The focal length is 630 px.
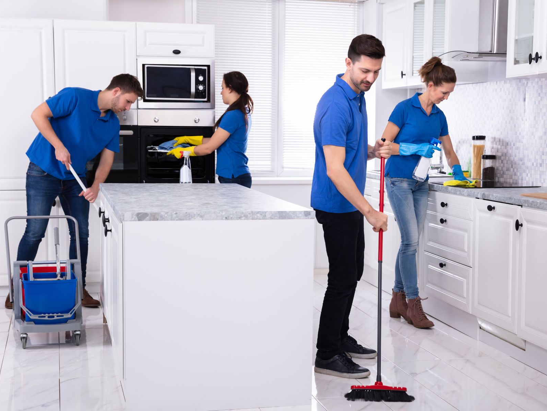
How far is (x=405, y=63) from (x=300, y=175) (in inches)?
53.3

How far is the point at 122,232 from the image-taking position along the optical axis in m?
2.20

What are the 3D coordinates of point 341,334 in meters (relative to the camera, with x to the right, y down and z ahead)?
(0.33, 0.63, 3.06)

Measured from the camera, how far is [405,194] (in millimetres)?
3492

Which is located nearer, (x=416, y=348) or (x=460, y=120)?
(x=416, y=348)

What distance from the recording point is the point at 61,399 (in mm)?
2537

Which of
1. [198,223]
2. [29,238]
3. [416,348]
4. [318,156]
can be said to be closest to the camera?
[198,223]

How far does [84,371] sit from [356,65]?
5.97 ft

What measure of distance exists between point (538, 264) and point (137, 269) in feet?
5.87

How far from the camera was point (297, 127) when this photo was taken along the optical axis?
5.28m

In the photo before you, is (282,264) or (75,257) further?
(75,257)

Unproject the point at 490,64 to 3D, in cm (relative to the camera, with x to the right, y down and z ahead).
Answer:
(134, -87, 386)

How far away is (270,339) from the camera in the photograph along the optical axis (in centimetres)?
236

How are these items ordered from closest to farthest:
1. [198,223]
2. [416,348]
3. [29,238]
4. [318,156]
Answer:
[198,223]
[318,156]
[416,348]
[29,238]

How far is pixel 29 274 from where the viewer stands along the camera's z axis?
3.09 metres

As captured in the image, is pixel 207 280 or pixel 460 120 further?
pixel 460 120

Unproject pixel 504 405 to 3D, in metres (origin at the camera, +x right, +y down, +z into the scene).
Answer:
(0.93, 0.80, 2.52)

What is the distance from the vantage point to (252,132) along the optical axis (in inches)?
206

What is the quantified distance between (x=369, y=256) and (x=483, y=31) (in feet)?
5.85

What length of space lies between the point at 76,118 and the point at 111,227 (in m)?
1.15

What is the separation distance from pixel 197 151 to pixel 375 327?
4.97 feet

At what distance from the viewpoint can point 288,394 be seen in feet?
7.87

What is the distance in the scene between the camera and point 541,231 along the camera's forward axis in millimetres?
2790
